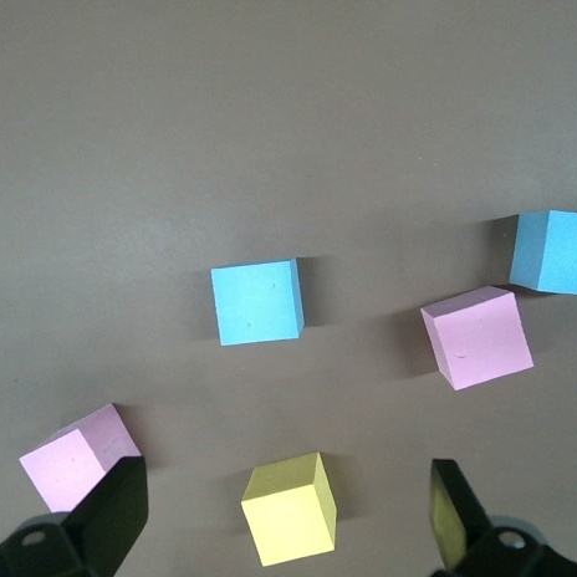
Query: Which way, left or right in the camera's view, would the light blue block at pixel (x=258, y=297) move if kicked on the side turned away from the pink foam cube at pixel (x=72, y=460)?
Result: left
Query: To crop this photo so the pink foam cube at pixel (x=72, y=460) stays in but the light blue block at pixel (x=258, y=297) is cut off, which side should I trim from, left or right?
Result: right
